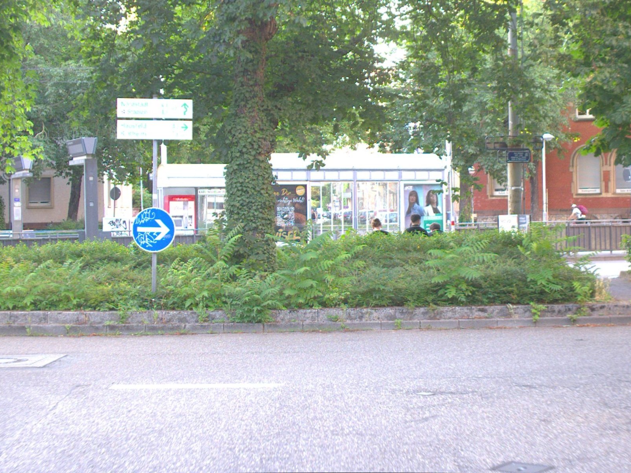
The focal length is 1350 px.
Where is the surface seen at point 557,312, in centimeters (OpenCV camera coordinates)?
(320, 100, 1778)

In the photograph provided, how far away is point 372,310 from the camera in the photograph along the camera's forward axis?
57.8ft

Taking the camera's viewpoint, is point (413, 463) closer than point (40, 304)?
Yes

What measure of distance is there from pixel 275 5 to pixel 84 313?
4699 mm

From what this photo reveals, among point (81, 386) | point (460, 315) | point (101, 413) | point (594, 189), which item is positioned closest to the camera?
point (101, 413)

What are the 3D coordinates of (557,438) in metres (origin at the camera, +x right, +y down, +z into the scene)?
(1.59, 1.32, 8.86)

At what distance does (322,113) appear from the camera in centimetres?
2039

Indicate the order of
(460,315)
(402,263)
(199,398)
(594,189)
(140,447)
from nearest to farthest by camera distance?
(140,447), (199,398), (460,315), (402,263), (594,189)

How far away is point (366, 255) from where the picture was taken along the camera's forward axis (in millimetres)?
21182

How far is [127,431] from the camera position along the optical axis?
362 inches

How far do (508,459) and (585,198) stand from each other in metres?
65.4

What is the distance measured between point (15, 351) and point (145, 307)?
2.82 meters

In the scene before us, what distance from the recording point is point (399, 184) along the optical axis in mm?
35498

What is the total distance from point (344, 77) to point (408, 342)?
6.96 meters

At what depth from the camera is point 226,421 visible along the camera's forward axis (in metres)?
9.64

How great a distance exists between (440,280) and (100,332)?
14.9 ft

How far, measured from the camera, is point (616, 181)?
234 feet

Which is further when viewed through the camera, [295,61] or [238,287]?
[295,61]

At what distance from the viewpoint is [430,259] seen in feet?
67.1

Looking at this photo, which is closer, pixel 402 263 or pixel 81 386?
pixel 81 386

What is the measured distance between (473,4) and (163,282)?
6.63 meters

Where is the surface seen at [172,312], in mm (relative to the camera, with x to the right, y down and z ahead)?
(-1863, 987, 17714)

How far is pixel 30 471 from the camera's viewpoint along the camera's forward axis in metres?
7.87
